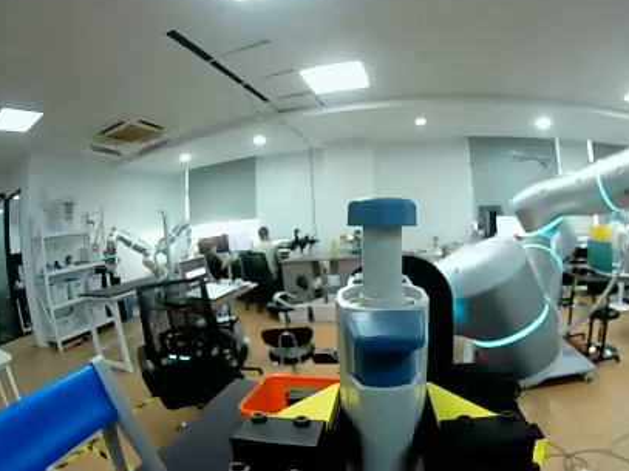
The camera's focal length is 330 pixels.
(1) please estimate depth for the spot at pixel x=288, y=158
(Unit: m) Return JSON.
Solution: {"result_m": 5.706}
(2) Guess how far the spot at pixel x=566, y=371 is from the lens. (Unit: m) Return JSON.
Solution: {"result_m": 1.567}
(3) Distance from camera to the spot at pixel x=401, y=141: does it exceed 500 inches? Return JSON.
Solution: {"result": false}
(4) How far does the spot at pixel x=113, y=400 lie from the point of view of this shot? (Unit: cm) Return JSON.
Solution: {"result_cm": 30.3}
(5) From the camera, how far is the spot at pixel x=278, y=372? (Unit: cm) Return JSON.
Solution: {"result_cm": 254.0}
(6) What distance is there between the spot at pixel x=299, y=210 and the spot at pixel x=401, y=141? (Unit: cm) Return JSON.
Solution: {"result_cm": 208.1}
